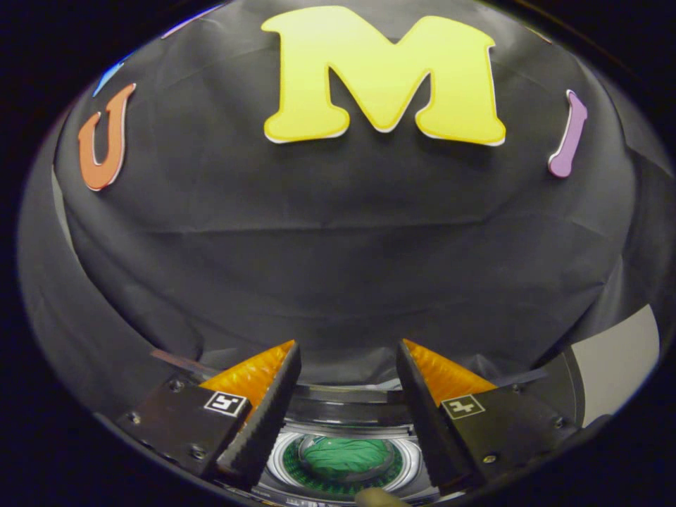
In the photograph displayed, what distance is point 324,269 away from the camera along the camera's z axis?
45.0 centimetres

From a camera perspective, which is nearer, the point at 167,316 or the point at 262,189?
the point at 262,189

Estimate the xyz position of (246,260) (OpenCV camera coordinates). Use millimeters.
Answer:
(-187, 15, 437)

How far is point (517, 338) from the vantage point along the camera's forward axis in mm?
647

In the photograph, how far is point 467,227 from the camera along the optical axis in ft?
1.23

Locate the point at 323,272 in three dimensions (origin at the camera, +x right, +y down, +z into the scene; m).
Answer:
(-0.029, 0.043, 0.455)

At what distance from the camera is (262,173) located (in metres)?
0.32

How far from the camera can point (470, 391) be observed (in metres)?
0.07

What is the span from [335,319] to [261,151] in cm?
48.4

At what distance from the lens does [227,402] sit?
63mm

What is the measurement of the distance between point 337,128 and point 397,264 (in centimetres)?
30.6

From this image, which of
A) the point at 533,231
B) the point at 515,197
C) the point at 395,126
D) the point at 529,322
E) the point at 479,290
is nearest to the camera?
the point at 395,126

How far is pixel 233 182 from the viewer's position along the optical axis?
1.071 ft

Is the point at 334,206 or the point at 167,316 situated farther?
the point at 167,316

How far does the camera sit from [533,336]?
0.59 metres

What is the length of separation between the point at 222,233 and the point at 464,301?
606mm

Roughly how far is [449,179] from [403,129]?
118 mm
